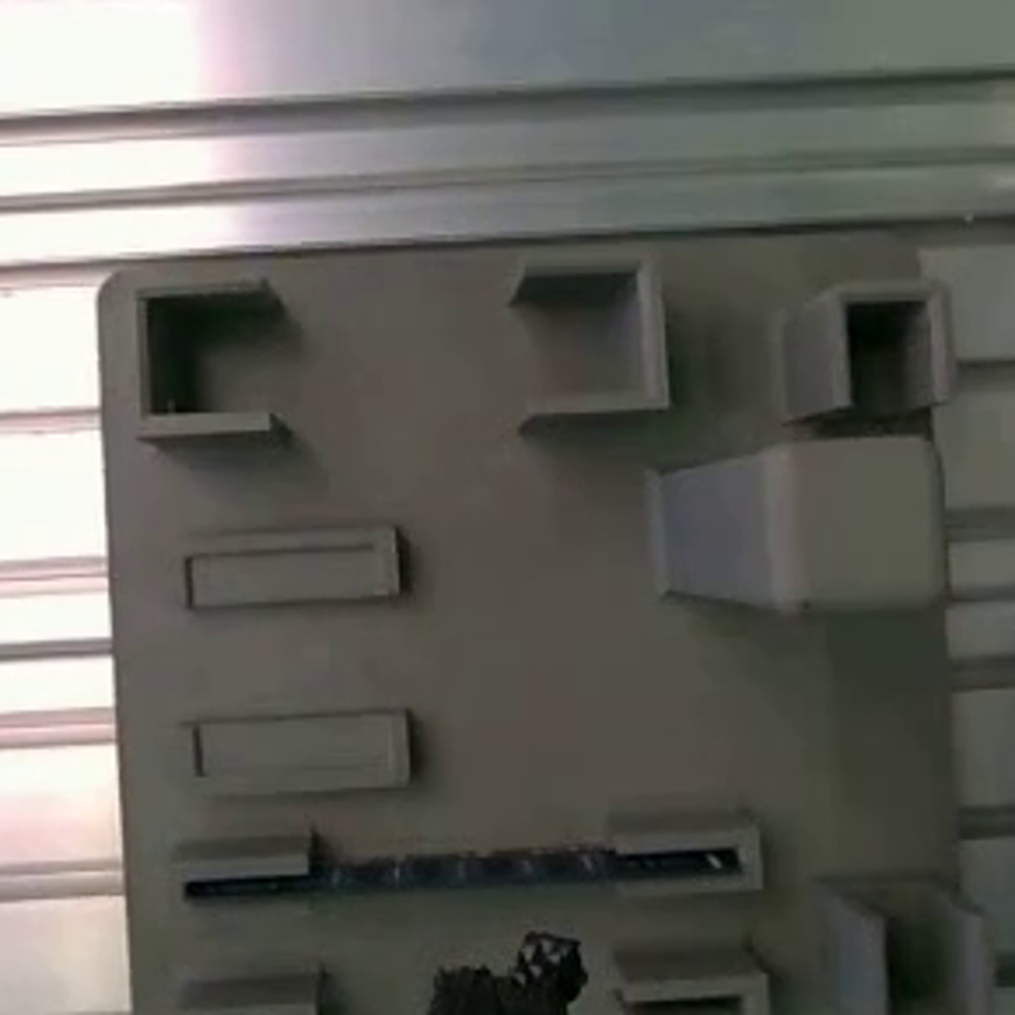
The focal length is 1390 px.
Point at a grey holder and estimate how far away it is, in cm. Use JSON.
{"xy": [869, 355], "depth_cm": 35.6}
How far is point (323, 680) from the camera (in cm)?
36.0
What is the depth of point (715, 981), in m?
0.338
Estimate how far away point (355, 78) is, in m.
0.373
